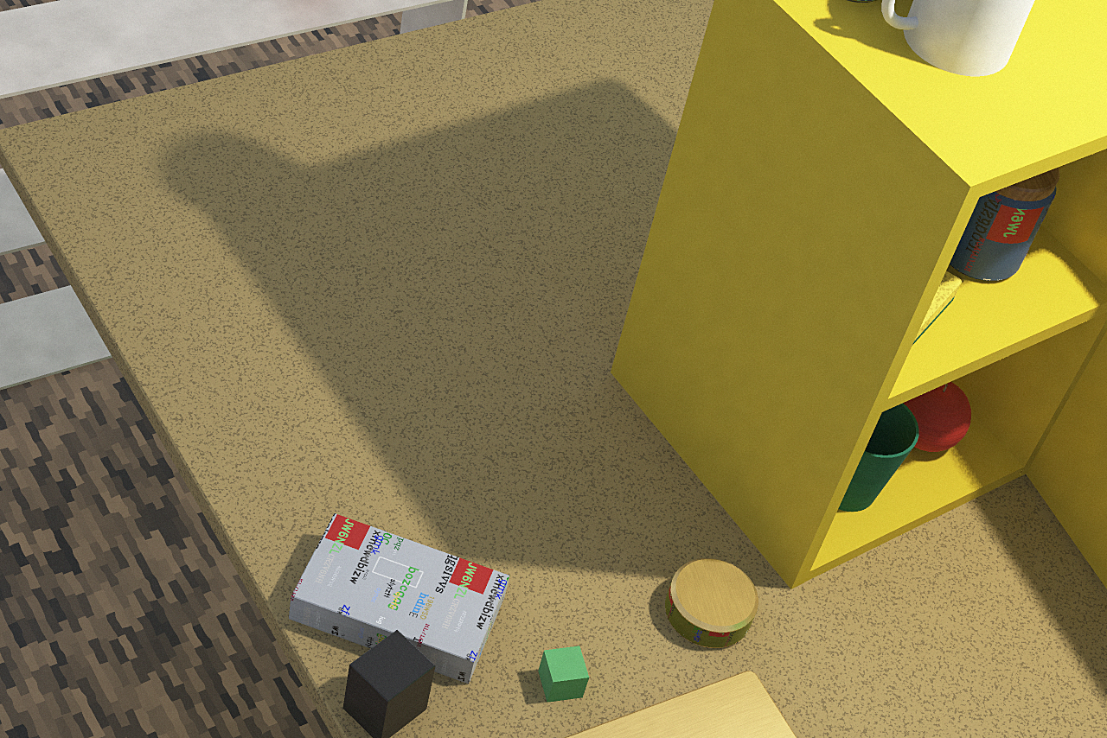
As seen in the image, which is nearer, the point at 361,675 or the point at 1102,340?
the point at 361,675

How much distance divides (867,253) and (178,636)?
131.2cm

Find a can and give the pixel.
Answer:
[711,602]

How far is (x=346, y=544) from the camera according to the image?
1.680 meters

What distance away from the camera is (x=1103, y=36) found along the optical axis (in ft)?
5.114

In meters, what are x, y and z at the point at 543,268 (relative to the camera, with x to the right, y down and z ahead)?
(-0.011, -0.112, 2.025)

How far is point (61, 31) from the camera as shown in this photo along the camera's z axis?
2421mm

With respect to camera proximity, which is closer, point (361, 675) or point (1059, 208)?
point (361, 675)

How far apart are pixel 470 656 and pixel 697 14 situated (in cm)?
109.4

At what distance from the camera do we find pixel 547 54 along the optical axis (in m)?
2.285

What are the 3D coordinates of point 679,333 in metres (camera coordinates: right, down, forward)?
(0.125, -0.036, 1.797)

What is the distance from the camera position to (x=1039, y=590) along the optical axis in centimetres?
182.9

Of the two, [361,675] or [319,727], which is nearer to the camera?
[361,675]

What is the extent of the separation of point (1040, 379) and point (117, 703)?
127.3 centimetres

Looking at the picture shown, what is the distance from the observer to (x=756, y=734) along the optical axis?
5.397ft

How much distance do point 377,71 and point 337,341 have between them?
17.91 inches

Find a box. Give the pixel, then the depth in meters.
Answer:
[399, 594], 1.653 meters

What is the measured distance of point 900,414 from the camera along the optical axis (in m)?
1.807

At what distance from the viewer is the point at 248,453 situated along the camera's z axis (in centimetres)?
178.1
